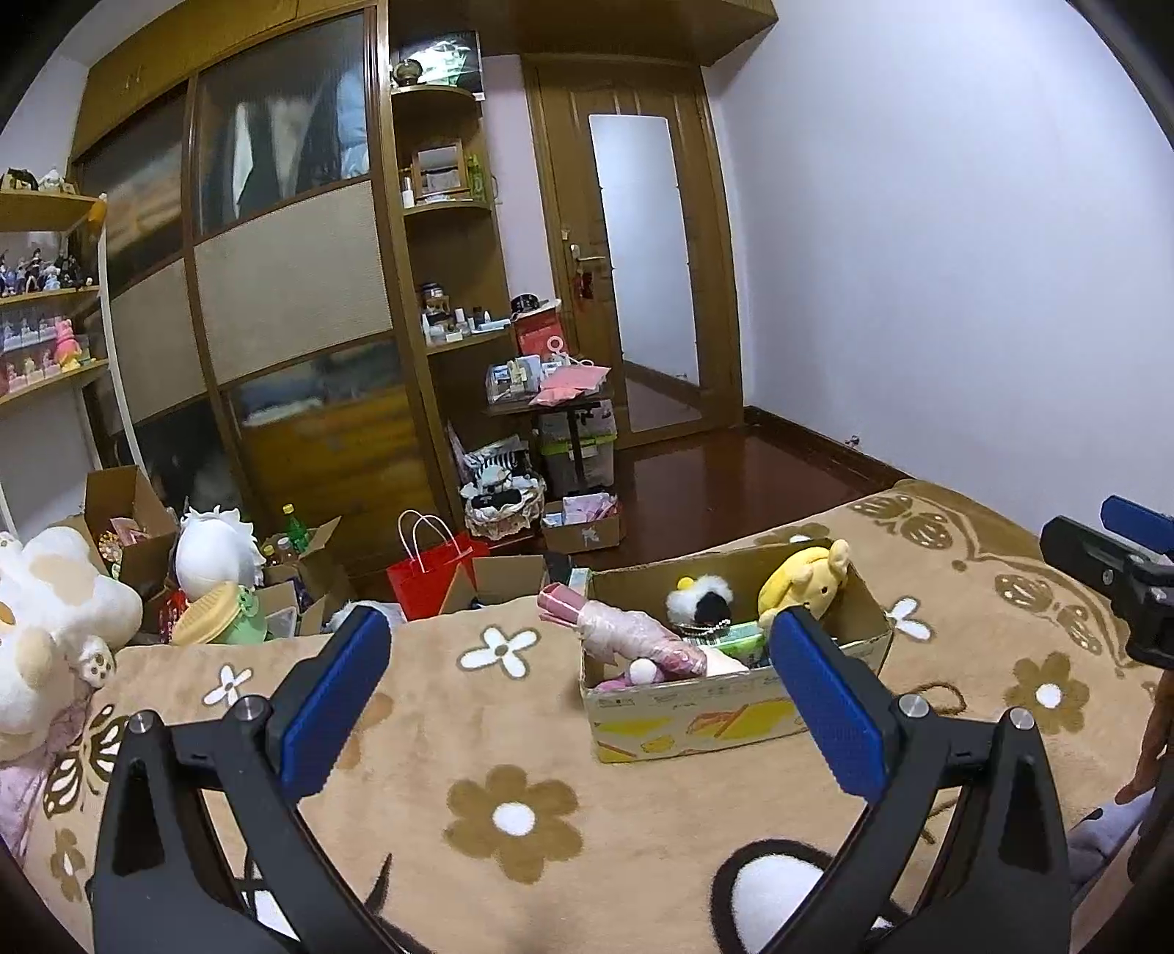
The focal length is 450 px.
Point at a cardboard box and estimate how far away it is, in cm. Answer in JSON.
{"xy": [503, 577], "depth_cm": 98.4}
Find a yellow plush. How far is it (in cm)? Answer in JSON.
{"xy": [808, 577], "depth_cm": 33.3}
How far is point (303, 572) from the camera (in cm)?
97.1
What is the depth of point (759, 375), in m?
2.173
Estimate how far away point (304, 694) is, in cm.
6.8
